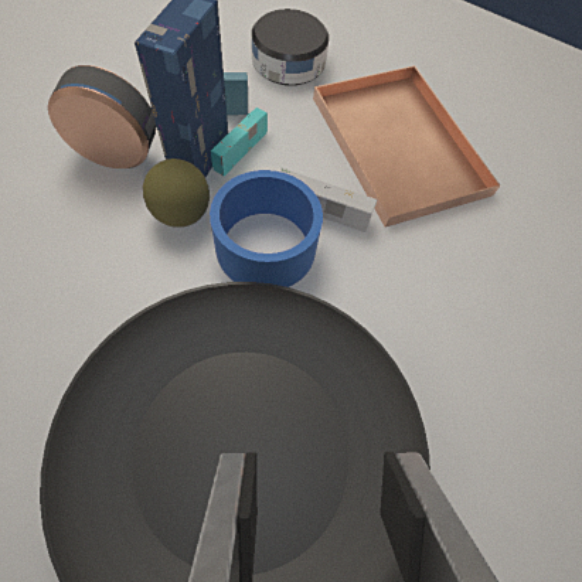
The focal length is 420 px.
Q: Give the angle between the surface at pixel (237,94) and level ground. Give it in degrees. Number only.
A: 90
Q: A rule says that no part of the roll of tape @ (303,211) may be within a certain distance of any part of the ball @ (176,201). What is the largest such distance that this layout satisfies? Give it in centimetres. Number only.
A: 1.1
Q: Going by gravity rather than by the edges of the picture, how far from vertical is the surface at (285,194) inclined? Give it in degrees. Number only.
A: 0
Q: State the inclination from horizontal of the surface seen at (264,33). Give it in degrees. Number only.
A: 1
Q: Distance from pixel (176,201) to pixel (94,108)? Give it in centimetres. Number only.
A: 10.2
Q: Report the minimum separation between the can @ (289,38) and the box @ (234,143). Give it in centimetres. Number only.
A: 6.8
